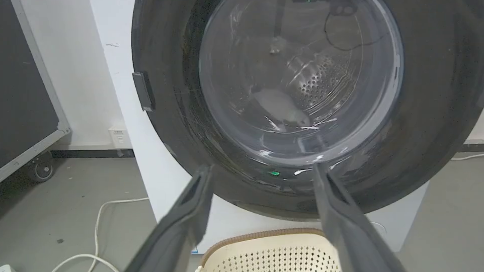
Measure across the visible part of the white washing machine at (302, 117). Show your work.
Actual span ≈ 56.8 cm
Opposite edges: (123, 117), (477, 117)
Apparent span = 477 − 123 = 354 px
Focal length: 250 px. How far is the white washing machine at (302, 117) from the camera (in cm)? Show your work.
Distance = focal length × actual span ÷ apparent span = 250 × 56.8 ÷ 354 = 40.1 cm
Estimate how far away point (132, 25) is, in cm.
35.1
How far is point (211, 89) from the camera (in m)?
0.439
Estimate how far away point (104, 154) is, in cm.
115.3
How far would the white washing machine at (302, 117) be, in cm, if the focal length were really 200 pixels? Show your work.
Distance = focal length × actual span ÷ apparent span = 200 × 56.8 ÷ 354 = 32.1 cm
